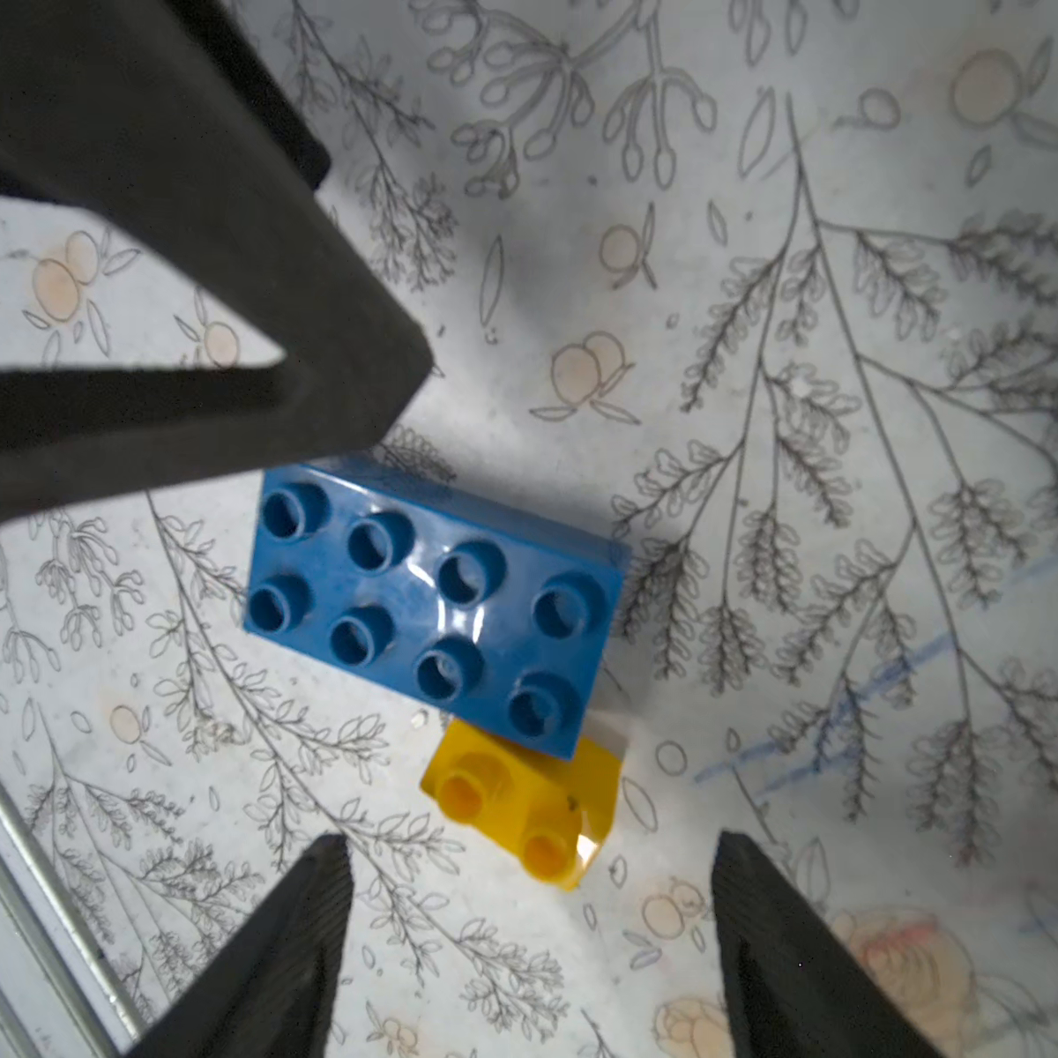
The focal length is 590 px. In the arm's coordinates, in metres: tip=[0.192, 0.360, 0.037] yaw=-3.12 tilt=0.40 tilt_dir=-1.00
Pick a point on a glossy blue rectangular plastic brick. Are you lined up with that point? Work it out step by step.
Glossy blue rectangular plastic brick: at (435, 606)
Spot straight below the gripper: (536, 858)
Error right in the image ≈ -0.018 m
Error up in the image ≈ 0.037 m
Image right, in the arm's axes = (cos(yaw), sin(yaw)) = (cos(-3.12), sin(-3.12)) = (-1.000, -0.022)
Image up, in the arm's axes = (-sin(yaw), cos(yaw)) = (0.022, -1.000)
Move = error right × image right + error up × image up = -0.018 × (-1.000, -0.022) + 0.037 × (0.022, -1.000) = (0.019, -0.037) m
Goal = tip + move = (0.192, 0.360) + (0.019, -0.037) = (0.211, 0.323) m
Distance to move = √(0.019² + (-0.037)²) = 0.042 m
Lined up (within 0.02 m)? 0.042 ≥ 0.02, so no
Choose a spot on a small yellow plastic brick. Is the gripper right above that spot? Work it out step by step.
Small yellow plastic brick: at (497, 778)
Spot straight below the gripper: (536, 858)
Error right in the image ≈ -0.008 m
Error up in the image ≈ 0.009 m
Image right, in the arm's axes = (cos(yaw), sin(yaw)) = (cos(-3.12), sin(-3.12)) = (-1.000, -0.022)
Image up, in the arm's axes = (-sin(yaw), cos(yaw)) = (0.022, -1.000)
Move = error right × image right + error up × image up = -0.008 × (-1.000, -0.022) + 0.009 × (0.022, -1.000) = (0.008, -0.009) m
Goal = tip + move = (0.192, 0.360) + (0.008, -0.009) = (0.200, 0.351) m
Distance to move = √(0.008² + (-0.009)²) = 0.012 m
Lined up (within 0.02 m)? 0.012 < 0.02, so yes
